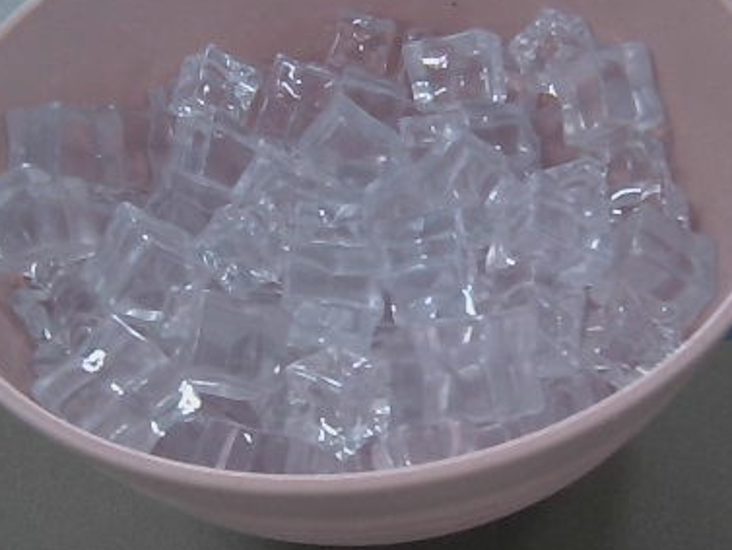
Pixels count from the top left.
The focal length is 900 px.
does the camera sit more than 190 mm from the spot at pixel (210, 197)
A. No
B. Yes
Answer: B.
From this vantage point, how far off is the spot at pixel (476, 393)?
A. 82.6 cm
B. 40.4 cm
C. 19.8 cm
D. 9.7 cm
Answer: C.
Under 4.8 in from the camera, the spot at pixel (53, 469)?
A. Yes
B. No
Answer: B.
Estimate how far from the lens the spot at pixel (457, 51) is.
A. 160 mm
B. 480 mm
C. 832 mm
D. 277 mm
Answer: D.
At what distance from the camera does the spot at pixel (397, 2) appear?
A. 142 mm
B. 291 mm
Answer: B.
